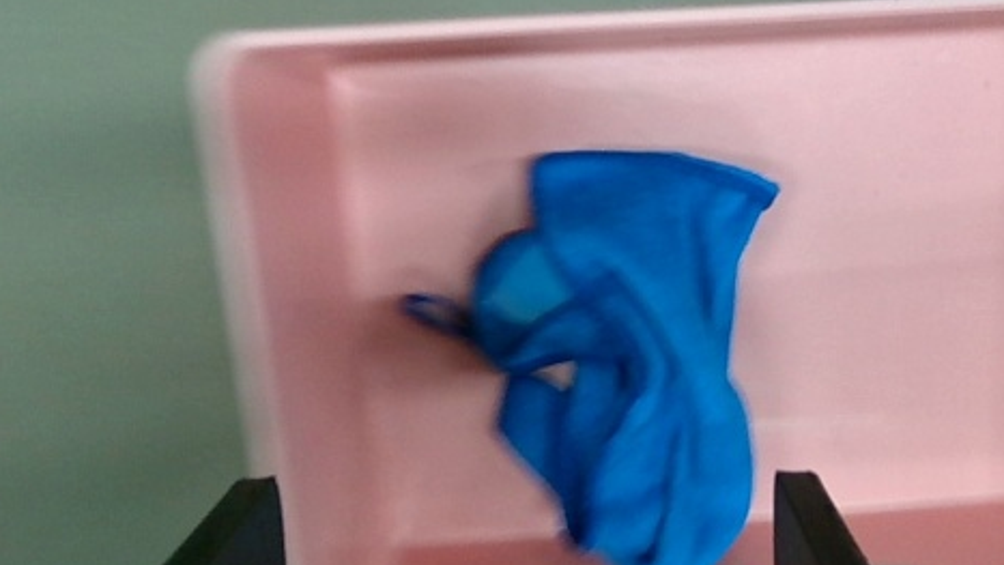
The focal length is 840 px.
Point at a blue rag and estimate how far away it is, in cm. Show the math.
Position in the image: (633, 355)
Opposite edges: (567, 538), (599, 150)
Size in pixels = √((599 - 567)² + (538 - 150)²) = 389 px
Actual size ≈ 16.0 cm
Distance = focal length × actual size / size in pixels = 840 × 16.0 / 389 = 34.6 cm
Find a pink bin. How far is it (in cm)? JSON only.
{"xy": [923, 97], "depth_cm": 34.1}
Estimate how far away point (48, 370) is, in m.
0.35
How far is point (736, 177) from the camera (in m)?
0.33
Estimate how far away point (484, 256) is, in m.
0.35
